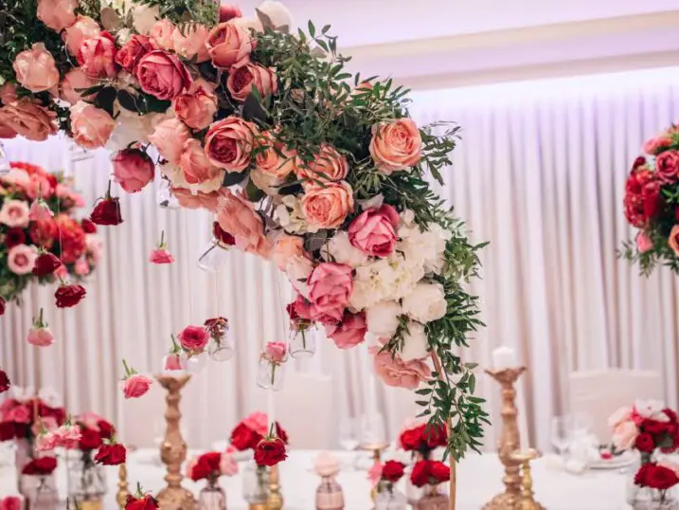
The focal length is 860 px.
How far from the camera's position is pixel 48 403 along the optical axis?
140 inches

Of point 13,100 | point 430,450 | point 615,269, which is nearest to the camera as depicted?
point 13,100

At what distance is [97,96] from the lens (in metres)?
1.64

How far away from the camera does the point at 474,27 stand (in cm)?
481

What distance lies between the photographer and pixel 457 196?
5.84 metres

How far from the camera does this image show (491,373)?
2.84m

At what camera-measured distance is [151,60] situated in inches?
59.6

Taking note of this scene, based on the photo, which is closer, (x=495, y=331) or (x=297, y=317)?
(x=297, y=317)

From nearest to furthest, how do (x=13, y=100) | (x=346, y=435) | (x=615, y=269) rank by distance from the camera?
1. (x=13, y=100)
2. (x=346, y=435)
3. (x=615, y=269)

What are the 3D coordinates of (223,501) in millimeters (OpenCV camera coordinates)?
(-391, 828, 2891)

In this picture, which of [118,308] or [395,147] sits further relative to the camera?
[118,308]

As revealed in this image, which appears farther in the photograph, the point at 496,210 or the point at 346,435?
the point at 496,210

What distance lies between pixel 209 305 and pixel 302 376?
151 cm

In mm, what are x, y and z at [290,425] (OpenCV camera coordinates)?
(-285, 986, 4987)

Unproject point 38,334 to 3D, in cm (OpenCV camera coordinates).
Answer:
(-88, 23, 253)

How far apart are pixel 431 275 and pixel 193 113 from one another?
528 millimetres

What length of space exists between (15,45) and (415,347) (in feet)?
3.29

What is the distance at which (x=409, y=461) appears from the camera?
285cm

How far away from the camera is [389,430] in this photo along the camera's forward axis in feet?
19.3

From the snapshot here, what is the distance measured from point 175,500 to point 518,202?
11.5 feet

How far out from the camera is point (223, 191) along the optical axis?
1.68m

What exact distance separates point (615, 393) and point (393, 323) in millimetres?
3412

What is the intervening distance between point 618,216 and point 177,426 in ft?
11.6
